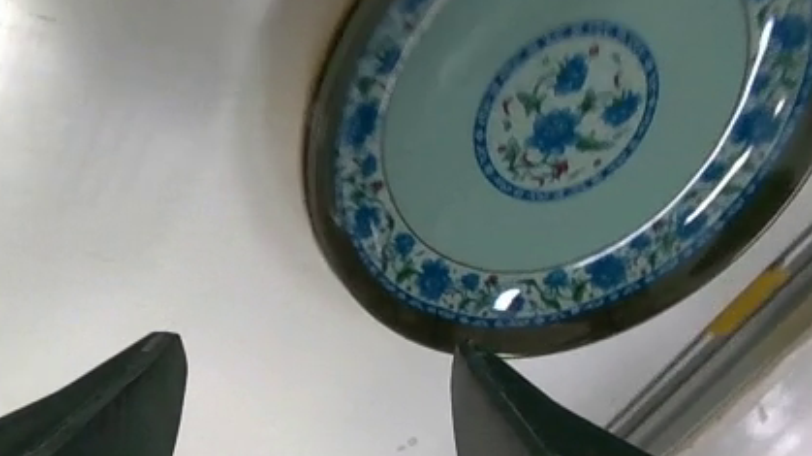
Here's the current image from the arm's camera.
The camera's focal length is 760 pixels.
Prompt: Is the blue-patterned plate @ (586, 82) left or right of the gripper, and by how much (millimetres)? Use a full sentence.
Response: Taken left-right from the claw, the blue-patterned plate @ (586, 82) is located 70 millimetres right.

Prompt: How far away along the pointing direction is the blue-patterned plate @ (586, 82) from the gripper fingertips (millimetres)? Use a full sentence.
Response: Measured along the approach axis, the fingertips are short of the blue-patterned plate @ (586, 82) by 86 millimetres.

